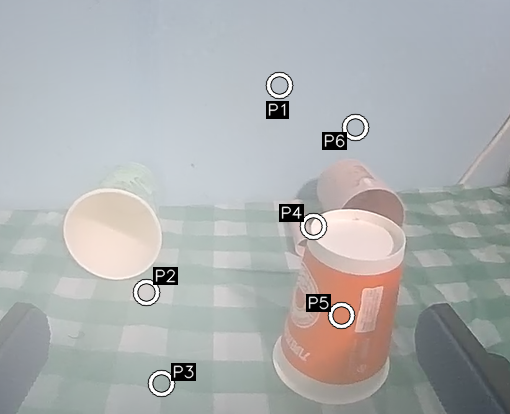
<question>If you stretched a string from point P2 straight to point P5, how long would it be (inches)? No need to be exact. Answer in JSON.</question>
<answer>{"result_in": 7}</answer>
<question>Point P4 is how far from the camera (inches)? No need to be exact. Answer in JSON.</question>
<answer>{"result_in": 11}</answer>
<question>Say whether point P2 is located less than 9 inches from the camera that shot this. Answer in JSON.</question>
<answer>{"result": false}</answer>
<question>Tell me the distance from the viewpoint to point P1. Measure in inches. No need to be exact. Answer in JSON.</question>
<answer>{"result_in": 19}</answer>
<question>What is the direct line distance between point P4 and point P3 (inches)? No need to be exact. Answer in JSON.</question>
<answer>{"result_in": 6}</answer>
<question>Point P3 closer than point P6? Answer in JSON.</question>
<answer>{"result": true}</answer>
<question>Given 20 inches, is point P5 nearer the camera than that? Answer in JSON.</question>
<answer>{"result": true}</answer>
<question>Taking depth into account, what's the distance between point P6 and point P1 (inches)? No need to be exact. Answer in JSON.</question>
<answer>{"result_in": 4}</answer>
